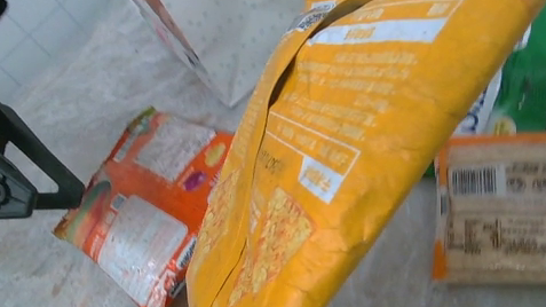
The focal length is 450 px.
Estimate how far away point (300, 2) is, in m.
0.34
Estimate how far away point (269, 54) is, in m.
0.35
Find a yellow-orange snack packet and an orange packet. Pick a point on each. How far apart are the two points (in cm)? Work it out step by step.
Yellow-orange snack packet: pixel (377, 75), depth ≈ 7.7 cm
Orange packet: pixel (135, 223), depth ≈ 30.3 cm
Difference across the image ≈ 10.1 cm
Depth difference = 30.3 - 7.7 = 22.6 cm
Distance = √(difference across the image² + depth difference²) = √(10.1² + 22.6²) = 24.8 cm
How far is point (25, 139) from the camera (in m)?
0.25
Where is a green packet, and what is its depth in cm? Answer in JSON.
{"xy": [511, 107], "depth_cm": 23.5}
